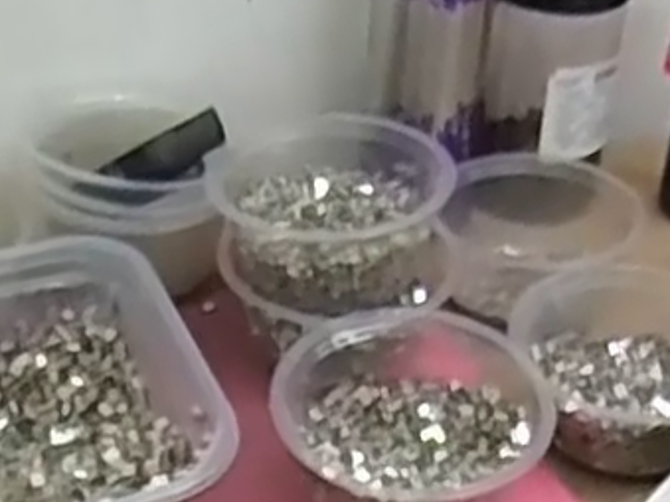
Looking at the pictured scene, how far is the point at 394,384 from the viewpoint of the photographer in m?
0.600

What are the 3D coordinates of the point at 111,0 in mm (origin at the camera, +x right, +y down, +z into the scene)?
(-119, -133, 697)

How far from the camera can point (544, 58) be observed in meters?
0.754

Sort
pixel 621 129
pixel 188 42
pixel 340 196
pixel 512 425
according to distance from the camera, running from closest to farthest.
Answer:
pixel 512 425, pixel 340 196, pixel 188 42, pixel 621 129

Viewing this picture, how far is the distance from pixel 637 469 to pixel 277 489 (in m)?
0.163

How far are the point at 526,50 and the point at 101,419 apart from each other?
0.341m

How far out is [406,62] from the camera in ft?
2.309

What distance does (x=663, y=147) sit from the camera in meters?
0.785

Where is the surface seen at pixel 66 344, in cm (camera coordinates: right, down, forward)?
(-12.2, 4.3, 59.5)

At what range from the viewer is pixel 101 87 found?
707 mm

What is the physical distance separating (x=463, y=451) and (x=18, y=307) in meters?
0.212

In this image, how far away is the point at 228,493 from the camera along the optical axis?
22.39 inches

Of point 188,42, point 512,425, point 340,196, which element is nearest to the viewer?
point 512,425

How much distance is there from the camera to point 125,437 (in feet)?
1.784

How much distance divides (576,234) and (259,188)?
0.216m

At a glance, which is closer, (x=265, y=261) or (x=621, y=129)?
(x=265, y=261)

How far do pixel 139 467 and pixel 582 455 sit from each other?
207 mm

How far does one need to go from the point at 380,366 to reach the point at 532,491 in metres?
0.090

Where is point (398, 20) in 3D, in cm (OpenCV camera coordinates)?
(3.4, -12.3, 69.4)

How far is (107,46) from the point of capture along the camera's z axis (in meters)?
0.703

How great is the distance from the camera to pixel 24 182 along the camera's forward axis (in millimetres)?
651

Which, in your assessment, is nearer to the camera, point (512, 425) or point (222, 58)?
point (512, 425)

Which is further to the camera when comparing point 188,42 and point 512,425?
point 188,42
